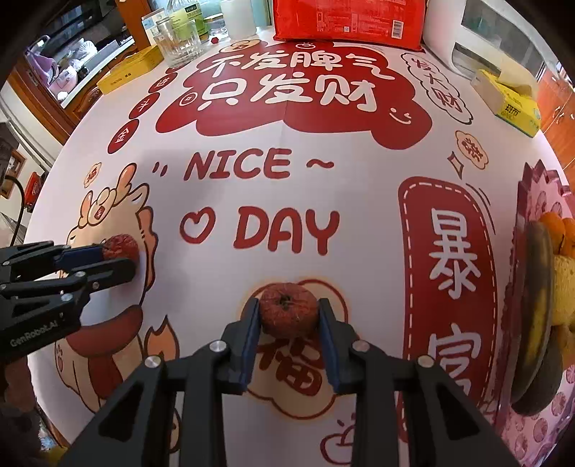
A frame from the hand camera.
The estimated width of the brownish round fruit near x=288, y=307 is three centimetres.
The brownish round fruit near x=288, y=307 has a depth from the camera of ten centimetres.
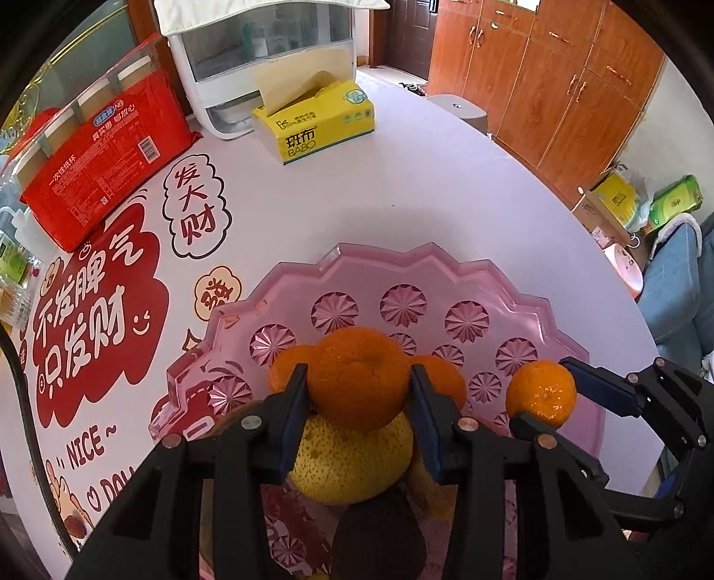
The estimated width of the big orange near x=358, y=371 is four centimetres.
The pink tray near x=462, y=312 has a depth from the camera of seventeen centimetres.
